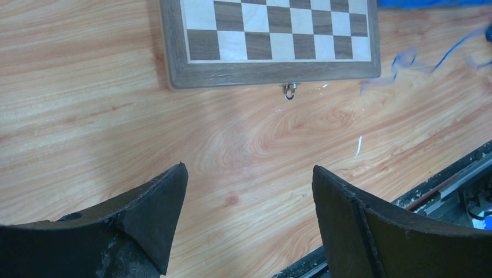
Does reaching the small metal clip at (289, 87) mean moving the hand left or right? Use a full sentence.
For alignment with the small metal clip at (289, 87), the direction of travel is right.
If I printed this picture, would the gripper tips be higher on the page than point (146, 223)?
Yes.
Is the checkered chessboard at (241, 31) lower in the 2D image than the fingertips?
No.
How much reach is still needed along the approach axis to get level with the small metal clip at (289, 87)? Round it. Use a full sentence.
The approach depth from the fingertips to the small metal clip at (289, 87) is about 7 inches.
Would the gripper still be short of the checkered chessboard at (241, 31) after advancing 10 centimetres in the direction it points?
Yes.
